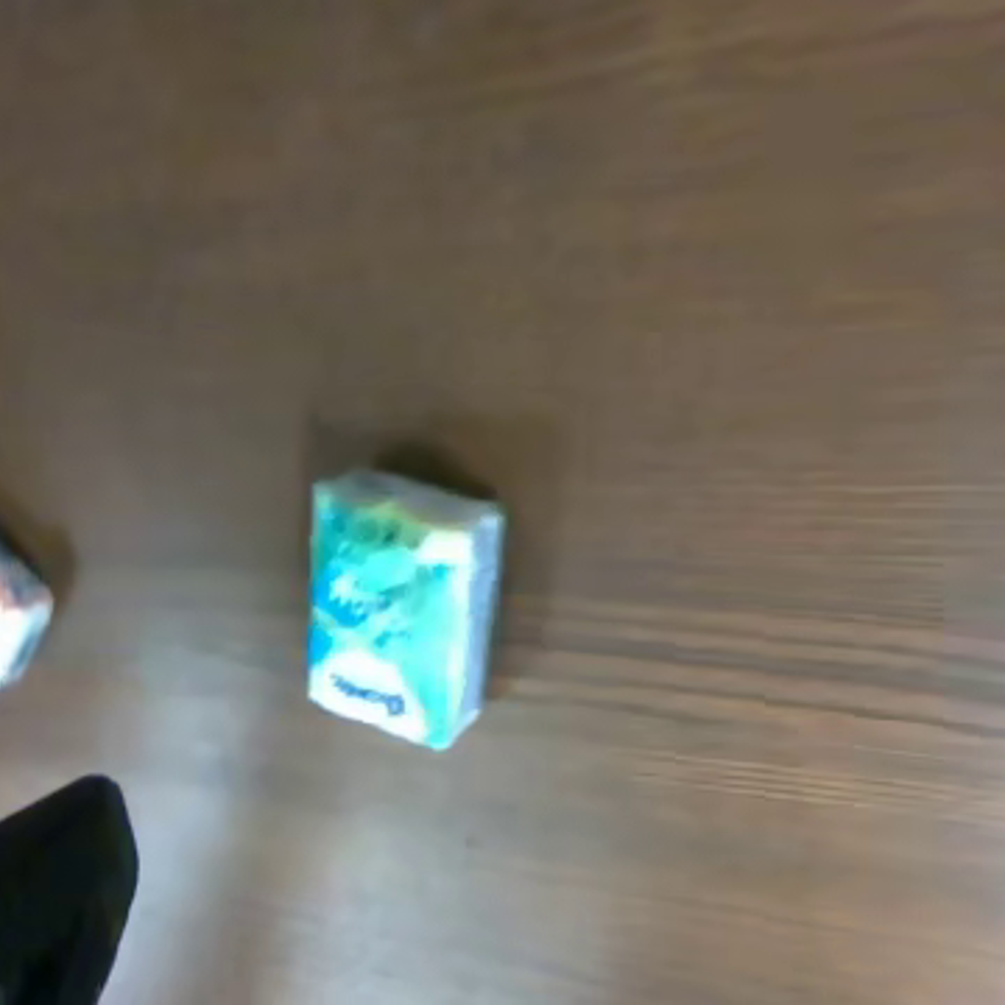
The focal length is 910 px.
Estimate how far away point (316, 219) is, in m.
0.266
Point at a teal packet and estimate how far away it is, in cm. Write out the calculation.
Location: (408, 540)
Opposite edges: (384, 729), (411, 482)
Apparent size = √((411 - 384)² + (729 - 482)²) = 248 px
Physical size ≈ 7.5 cm
Distance from the camera = focal length × physical size / apparent size = 910 × 7.5 / 248 = 27.5 cm
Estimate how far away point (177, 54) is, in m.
0.267
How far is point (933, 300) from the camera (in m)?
0.214
